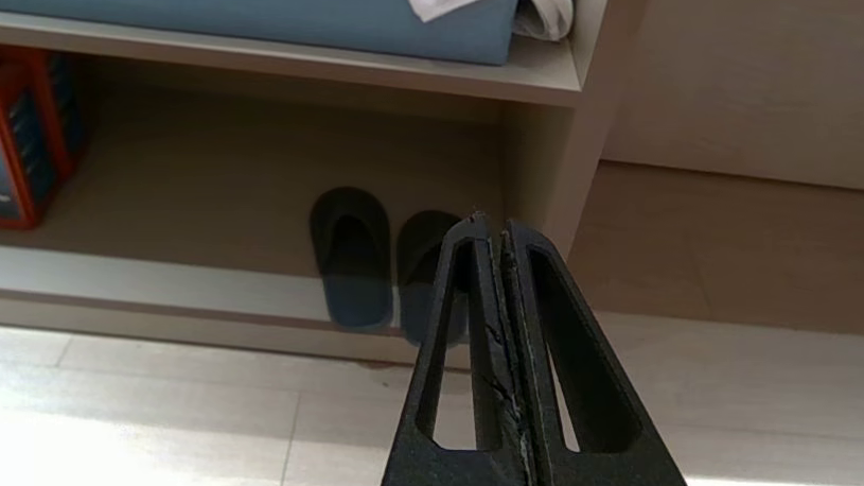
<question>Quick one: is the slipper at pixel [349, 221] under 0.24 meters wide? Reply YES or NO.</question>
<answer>YES</answer>
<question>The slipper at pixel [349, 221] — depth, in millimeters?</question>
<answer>922 millimeters</answer>
